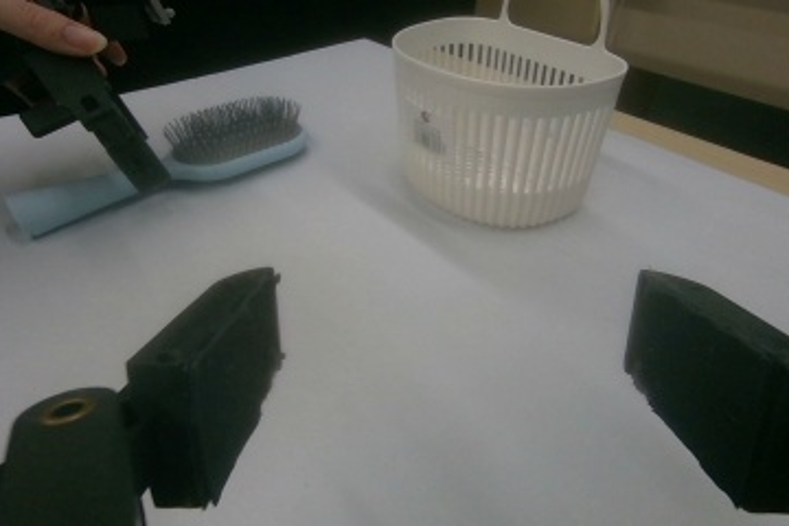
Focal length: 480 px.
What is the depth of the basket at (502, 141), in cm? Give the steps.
Physical span ~ 14.4 cm
Edges: (400, 122), (614, 108)
Span in pixels = sqrt((614 - 400)**2 + (122 - 108)**2) = 214 px
Depth = focal length * physical span / span in pixels = 480 * 14.4 / 214 = 32.3 cm
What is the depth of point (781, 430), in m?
0.067
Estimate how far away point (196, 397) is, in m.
0.064
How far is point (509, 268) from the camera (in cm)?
31.6
